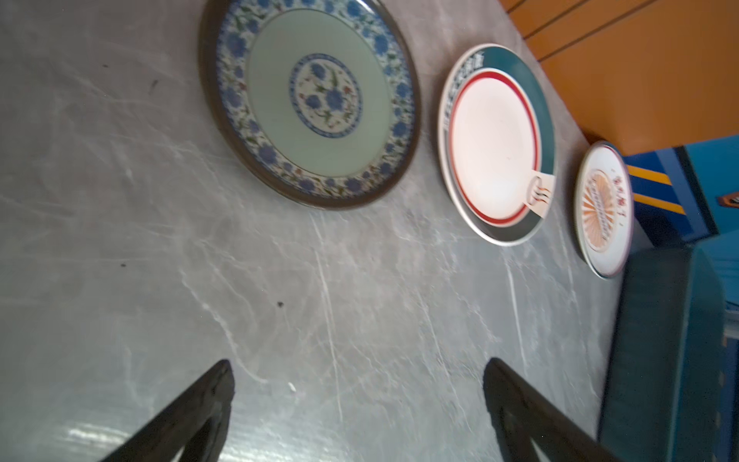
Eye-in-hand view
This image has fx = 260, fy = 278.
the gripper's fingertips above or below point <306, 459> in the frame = above
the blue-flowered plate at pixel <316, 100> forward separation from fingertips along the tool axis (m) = 0.140
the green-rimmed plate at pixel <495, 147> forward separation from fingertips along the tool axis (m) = 0.213
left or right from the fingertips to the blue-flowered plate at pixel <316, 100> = left
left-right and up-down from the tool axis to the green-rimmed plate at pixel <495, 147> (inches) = right 5.7, then up 1.4
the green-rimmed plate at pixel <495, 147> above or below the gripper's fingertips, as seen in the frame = above
